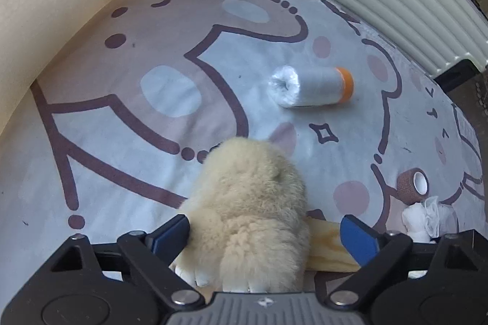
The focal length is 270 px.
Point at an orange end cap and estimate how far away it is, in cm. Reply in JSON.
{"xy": [346, 84], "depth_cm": 27.6}
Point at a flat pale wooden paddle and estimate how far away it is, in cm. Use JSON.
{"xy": [332, 248], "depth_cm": 21.6}
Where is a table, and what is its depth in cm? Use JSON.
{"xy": [128, 94], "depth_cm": 22.1}
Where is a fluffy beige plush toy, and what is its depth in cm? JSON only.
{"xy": [250, 210], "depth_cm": 15.1}
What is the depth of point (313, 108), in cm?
29.3
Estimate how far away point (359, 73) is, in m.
0.36
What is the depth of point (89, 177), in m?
0.18
